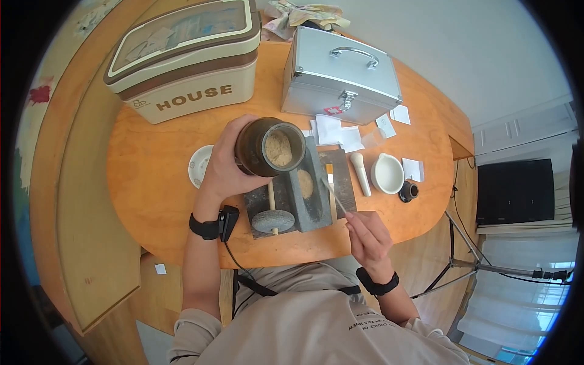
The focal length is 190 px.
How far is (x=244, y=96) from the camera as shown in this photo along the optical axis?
0.371 m

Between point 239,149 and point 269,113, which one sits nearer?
point 239,149

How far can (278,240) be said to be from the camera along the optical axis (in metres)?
0.391

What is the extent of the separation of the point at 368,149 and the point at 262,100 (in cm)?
29.7

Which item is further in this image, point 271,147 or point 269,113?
point 269,113

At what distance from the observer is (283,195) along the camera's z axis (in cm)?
36.3

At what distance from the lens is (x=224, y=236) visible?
33.5cm

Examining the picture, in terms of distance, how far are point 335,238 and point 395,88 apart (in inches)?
14.61

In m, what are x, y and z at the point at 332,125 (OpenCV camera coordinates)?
(0.079, -0.142, 0.422)

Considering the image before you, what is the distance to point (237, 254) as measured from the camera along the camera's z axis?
14.43 inches

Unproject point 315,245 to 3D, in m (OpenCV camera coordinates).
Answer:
(0.038, 0.135, 0.413)

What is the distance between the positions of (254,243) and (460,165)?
7.744 ft

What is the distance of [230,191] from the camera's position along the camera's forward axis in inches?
10.86

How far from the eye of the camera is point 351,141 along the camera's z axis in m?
0.440

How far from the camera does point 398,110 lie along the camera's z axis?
20.06 inches

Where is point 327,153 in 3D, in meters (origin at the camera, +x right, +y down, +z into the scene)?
(0.062, -0.069, 0.393)

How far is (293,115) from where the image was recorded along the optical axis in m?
0.419

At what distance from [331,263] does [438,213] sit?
413 millimetres

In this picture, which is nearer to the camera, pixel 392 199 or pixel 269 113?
pixel 269 113

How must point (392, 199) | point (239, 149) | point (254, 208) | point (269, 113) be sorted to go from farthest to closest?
point (392, 199), point (269, 113), point (254, 208), point (239, 149)

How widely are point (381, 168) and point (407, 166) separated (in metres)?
0.136

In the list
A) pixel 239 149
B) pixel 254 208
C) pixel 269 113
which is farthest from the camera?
pixel 269 113

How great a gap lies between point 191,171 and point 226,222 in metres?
0.134
